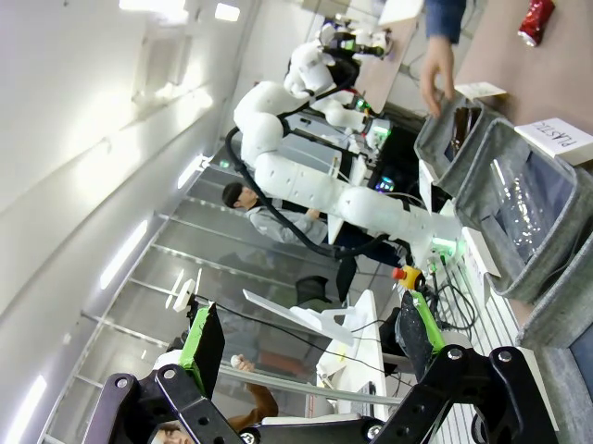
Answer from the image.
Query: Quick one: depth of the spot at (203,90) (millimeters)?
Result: Roughly 4166 millimeters
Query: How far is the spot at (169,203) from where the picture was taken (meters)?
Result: Roughly 4.27 meters
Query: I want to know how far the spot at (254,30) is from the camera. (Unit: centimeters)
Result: Roughly 507 centimeters
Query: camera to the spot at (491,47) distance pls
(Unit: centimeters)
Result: Roughly 74 centimeters
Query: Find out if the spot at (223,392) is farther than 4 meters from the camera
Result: Nope
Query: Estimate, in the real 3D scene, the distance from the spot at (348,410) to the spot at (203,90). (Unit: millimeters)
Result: Roughly 4232 millimeters
